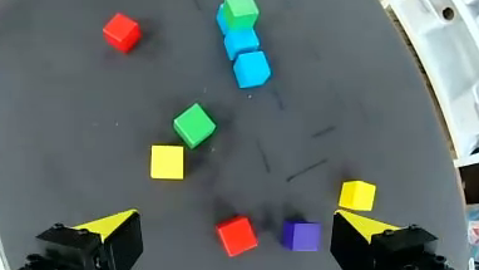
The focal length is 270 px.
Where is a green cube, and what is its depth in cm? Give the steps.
Pixel: (194, 124)
Opposite edges: (181, 136), (207, 115)
Size in the image = √((207 - 181)² + (136 - 115)²) = 33 px
Real size ≈ 3.3 cm
Distance = focal length · real size / size in the image = 270 · 3.3 / 33 = 27.0 cm
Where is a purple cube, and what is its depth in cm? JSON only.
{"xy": [301, 236], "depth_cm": 24.9}
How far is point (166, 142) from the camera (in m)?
0.271
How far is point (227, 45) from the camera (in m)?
0.307
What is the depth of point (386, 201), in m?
0.320
